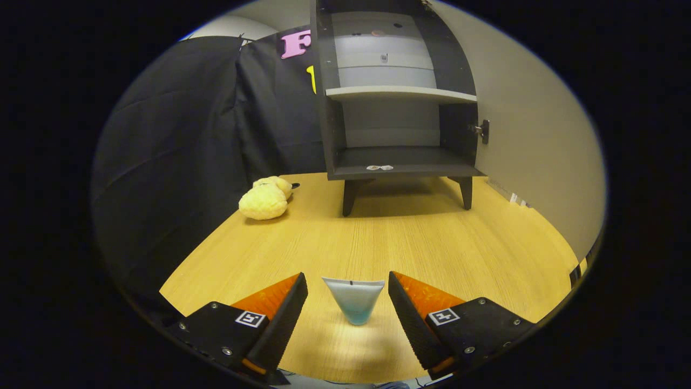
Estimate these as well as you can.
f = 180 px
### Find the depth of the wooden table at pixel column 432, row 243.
The camera is 29.9 cm from the wooden table at pixel column 432, row 243.

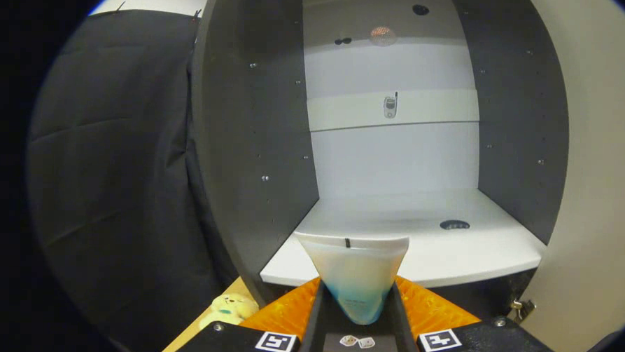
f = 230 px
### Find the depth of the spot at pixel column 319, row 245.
The camera is 10.1 cm from the spot at pixel column 319, row 245.

